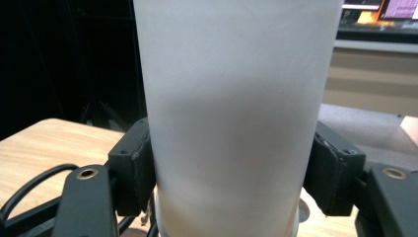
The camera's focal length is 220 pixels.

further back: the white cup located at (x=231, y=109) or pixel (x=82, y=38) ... Pixel (x=82, y=38).
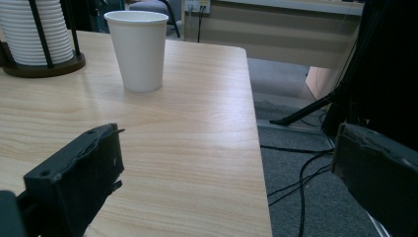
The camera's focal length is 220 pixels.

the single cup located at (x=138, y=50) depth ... 25.1 cm.
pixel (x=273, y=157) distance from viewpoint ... 117.1 cm.
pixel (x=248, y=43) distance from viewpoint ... 154.4 cm.
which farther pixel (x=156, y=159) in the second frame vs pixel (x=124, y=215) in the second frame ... Pixel (x=156, y=159) in the second frame.
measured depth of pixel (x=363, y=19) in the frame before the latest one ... 138.5 cm.
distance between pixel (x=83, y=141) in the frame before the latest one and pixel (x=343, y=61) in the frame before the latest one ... 133.9 cm.
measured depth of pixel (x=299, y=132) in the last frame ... 139.1 cm.
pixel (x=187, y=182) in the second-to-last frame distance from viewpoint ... 6.6 cm.
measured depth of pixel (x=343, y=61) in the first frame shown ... 121.1 cm.
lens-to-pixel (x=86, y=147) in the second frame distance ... 6.9 cm.
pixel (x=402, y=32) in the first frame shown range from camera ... 77.2 cm.
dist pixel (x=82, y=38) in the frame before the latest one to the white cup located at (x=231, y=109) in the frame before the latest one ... 137.7 cm.
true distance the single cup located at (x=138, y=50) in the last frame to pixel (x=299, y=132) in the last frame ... 133.4 cm.
